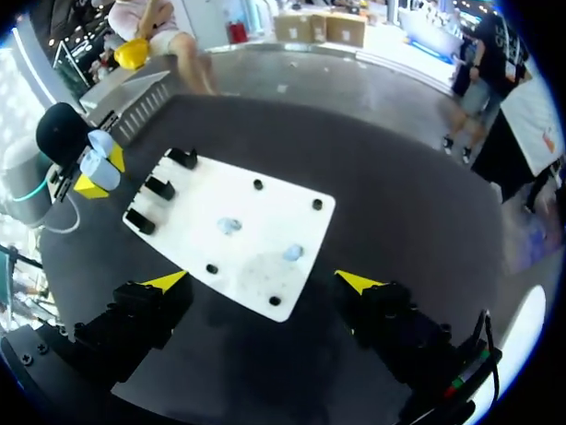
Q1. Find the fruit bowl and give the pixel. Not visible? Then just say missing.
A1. missing

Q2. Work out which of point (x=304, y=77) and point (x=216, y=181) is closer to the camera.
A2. point (x=216, y=181)

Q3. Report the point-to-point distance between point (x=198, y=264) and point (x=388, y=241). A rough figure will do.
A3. 23cm

